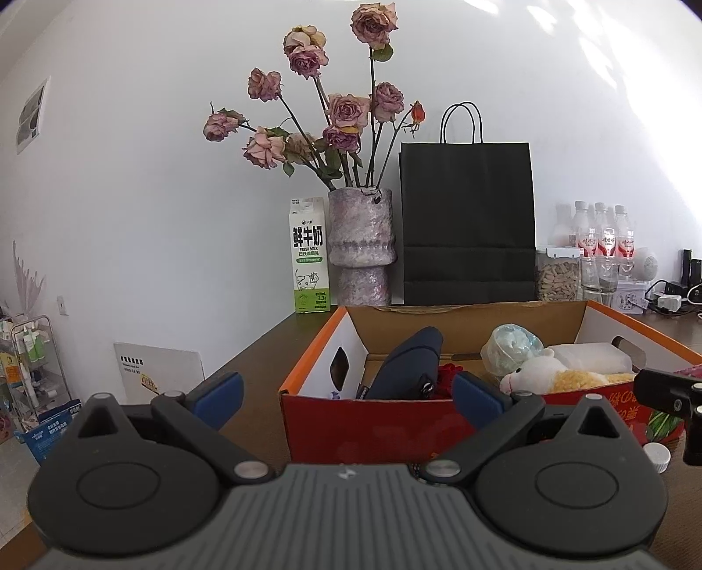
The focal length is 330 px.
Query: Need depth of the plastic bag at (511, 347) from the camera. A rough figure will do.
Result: 11 inches.
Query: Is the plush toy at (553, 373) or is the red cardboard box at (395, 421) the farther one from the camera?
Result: The plush toy.
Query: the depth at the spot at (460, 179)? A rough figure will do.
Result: 22 inches.
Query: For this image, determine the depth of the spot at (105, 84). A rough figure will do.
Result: 30 inches.
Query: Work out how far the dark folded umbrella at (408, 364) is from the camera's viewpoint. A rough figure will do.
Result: 10 inches.
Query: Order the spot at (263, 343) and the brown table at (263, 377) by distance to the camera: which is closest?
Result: The brown table at (263, 377).
